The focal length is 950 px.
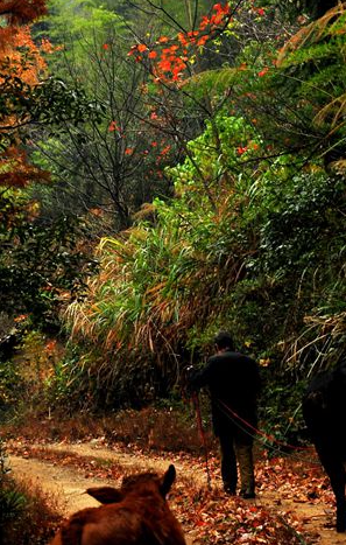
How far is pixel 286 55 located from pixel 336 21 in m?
1.01

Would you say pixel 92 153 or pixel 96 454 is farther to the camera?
pixel 92 153

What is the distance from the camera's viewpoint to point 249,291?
49.8 feet

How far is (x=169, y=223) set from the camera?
18698 mm

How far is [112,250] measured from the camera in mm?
20526

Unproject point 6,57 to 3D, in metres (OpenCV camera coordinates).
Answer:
(-1.96, -2.53, 11.32)

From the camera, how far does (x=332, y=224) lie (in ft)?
39.9

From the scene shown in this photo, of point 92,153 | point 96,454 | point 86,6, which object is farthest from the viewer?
point 86,6

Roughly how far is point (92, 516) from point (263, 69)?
9886mm

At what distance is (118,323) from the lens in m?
18.4

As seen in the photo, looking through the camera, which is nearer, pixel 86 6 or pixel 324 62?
pixel 324 62

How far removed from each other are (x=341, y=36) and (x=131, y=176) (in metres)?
14.8

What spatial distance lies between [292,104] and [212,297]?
13.5 feet

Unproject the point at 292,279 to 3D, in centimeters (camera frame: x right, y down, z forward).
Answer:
(172, 10, 1357)

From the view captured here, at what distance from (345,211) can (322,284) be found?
4.09 feet

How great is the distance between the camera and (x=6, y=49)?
11473mm

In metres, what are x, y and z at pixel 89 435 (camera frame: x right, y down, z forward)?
(-1.53, 2.98, 17.48)

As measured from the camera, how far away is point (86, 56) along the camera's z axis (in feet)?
88.4

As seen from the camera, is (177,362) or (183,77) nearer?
(177,362)

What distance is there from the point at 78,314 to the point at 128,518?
14.9 metres

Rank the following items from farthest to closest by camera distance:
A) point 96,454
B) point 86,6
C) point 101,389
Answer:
point 86,6 > point 101,389 > point 96,454

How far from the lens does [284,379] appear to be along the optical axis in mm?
14580

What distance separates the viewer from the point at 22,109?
10.3m
